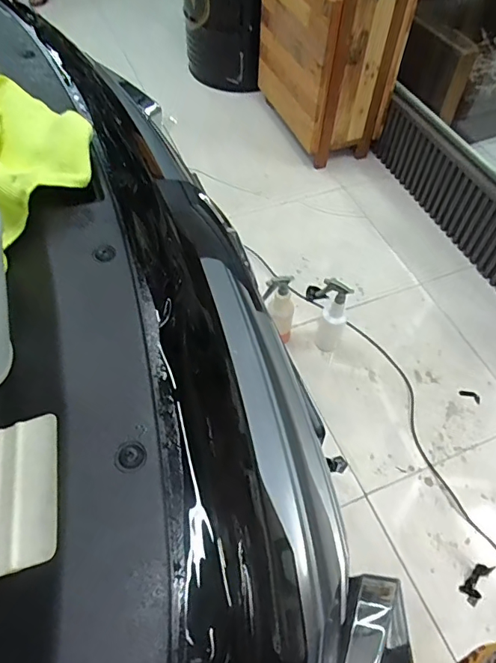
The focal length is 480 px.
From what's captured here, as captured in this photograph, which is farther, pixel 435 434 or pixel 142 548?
pixel 435 434

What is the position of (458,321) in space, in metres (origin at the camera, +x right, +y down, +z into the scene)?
(0.768, -0.038, 1.743)

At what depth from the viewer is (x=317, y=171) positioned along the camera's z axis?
2216 mm

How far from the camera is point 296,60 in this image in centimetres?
201.6

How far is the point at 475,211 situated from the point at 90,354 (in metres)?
1.756

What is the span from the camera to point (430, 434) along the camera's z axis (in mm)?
1487

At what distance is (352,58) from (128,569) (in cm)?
198.4

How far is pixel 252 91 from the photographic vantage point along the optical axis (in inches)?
100.17

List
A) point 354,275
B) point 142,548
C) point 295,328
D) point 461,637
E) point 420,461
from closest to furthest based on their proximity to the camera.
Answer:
point 142,548
point 461,637
point 420,461
point 295,328
point 354,275

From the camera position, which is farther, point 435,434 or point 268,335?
point 435,434

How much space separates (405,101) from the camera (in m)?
2.096

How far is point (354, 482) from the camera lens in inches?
54.44

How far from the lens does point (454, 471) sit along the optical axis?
4.668ft

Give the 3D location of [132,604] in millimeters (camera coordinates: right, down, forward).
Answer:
(-67, 159, 280)

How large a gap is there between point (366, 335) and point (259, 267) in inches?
19.16

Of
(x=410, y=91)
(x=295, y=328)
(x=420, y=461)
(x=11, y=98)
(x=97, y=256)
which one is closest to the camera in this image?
(x=97, y=256)

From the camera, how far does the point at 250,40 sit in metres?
2.330

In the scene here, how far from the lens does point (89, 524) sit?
0.307 meters

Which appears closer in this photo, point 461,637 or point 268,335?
point 268,335

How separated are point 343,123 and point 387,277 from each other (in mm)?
744

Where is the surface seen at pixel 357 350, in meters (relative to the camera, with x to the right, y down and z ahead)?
(0.377, 0.065, 1.655)

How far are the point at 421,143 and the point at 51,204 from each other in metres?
1.726

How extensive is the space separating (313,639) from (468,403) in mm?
1357
